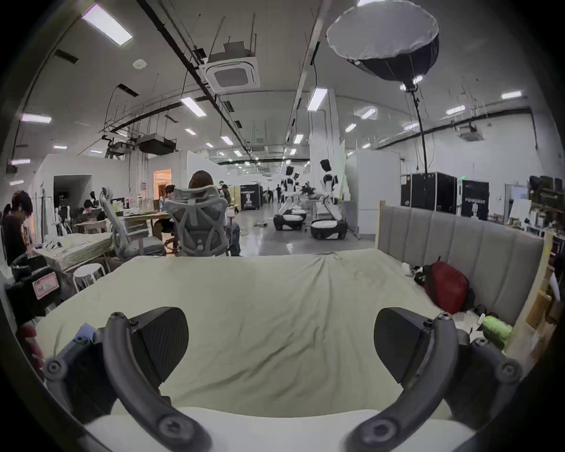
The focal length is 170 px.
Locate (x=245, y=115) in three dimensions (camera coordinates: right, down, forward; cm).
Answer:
(-163.2, -487.5, 620.1)

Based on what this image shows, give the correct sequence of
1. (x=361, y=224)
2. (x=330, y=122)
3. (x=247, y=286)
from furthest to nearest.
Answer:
(x=330, y=122), (x=361, y=224), (x=247, y=286)

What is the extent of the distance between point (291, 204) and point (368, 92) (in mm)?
5410

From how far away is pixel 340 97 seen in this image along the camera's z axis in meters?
5.187

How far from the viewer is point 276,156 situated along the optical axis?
24.730 feet

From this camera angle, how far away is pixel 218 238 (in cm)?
146.5

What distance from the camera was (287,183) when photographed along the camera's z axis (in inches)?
146.51

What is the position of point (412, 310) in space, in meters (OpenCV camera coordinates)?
(0.501, 0.323, 0.466)

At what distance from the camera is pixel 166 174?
588.3 centimetres

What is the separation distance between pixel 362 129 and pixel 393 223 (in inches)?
287.69

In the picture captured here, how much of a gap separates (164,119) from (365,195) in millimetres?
8075

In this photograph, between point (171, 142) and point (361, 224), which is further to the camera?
point (171, 142)

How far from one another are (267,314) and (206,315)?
9.17 inches

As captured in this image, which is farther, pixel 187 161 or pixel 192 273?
pixel 187 161

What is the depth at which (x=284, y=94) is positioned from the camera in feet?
17.076

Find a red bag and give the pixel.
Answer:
(447,287)

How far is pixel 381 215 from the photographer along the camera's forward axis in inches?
42.57

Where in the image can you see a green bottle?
(496, 328)

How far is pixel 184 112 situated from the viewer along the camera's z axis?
5.018m
